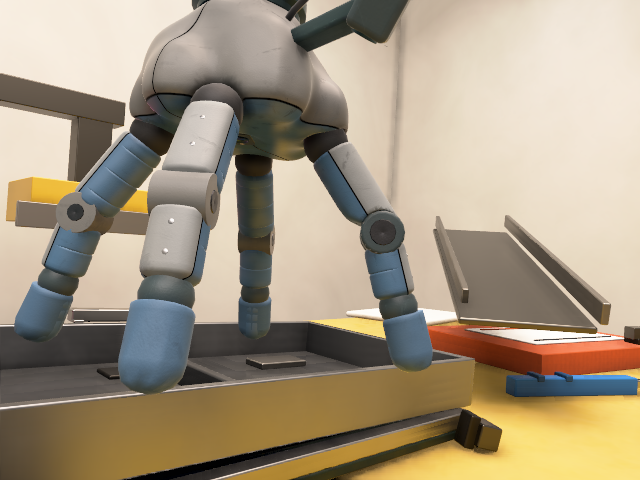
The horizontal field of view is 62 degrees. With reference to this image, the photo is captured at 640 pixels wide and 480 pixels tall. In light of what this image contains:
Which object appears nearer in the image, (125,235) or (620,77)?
(125,235)

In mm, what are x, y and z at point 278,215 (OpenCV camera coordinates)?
(-144, -85, 1854)

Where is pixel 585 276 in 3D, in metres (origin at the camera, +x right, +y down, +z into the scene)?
(0.832, 0.114, 1.670)

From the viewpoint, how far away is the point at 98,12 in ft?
4.666

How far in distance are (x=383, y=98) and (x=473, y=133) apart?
0.428m

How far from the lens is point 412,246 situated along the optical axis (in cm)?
216.8

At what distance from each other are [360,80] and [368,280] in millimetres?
804

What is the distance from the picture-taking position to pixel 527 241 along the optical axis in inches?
31.30

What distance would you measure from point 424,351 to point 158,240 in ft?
0.449

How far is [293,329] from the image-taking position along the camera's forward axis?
655 mm

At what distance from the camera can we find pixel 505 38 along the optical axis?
1.920 meters

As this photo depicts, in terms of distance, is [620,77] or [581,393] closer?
[581,393]

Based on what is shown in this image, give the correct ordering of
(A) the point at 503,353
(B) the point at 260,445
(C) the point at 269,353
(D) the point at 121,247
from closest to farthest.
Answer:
1. (B) the point at 260,445
2. (C) the point at 269,353
3. (A) the point at 503,353
4. (D) the point at 121,247

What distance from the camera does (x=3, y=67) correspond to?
127.4 cm

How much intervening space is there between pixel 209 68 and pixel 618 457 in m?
0.453

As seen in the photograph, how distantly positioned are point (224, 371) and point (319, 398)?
17.2 centimetres

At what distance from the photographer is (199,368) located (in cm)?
42.8

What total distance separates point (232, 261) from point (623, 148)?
125.7 cm

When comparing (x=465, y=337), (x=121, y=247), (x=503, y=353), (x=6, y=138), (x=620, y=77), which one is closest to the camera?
(x=503, y=353)

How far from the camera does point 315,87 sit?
25.4 centimetres

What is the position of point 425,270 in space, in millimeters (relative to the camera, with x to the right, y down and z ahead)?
(419, 121, 2114)

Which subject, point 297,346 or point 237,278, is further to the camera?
point 237,278

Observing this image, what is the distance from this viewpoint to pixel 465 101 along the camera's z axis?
2.026m
